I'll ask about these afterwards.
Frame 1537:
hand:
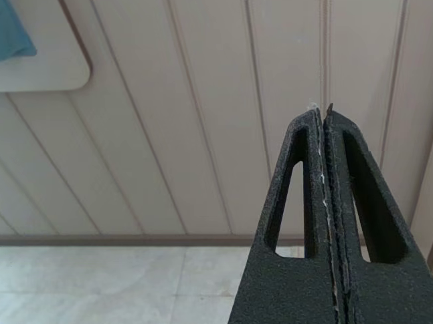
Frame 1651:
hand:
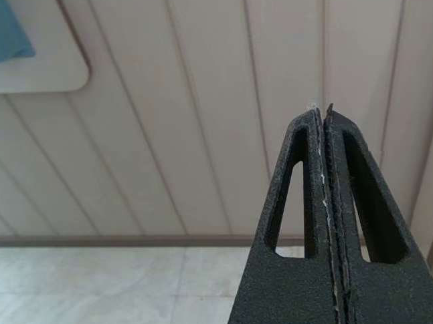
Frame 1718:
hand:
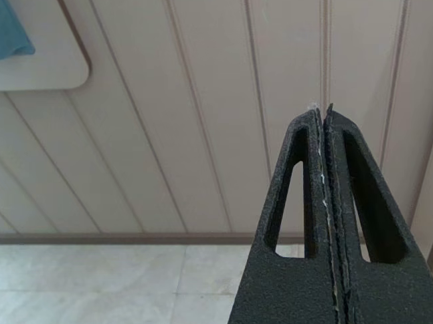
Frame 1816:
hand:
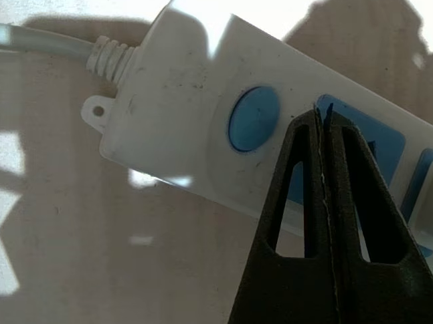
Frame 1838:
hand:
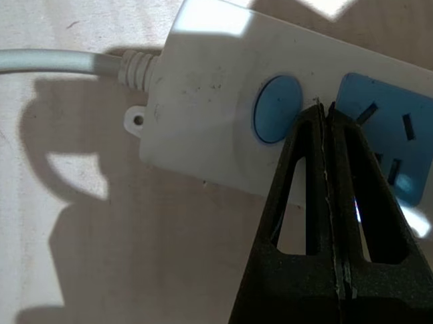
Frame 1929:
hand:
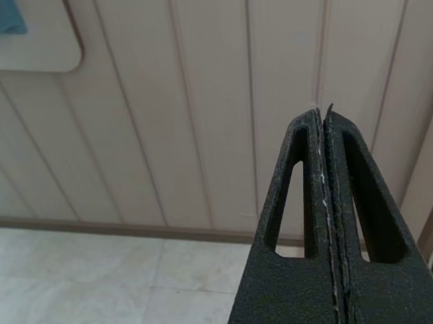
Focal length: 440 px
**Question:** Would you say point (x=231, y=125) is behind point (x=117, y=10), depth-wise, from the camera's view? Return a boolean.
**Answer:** true

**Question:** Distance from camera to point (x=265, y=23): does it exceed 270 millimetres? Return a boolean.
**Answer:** true

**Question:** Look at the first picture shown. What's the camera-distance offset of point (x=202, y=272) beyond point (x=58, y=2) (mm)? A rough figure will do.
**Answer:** by 435 millimetres

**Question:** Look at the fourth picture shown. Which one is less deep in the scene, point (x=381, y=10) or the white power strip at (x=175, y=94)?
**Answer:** The nearer one is the white power strip at (x=175, y=94).

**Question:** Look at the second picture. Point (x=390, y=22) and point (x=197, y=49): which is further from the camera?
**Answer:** The more distant is point (x=197, y=49).

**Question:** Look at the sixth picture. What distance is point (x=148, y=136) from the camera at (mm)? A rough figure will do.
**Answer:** It's 905 millimetres away.

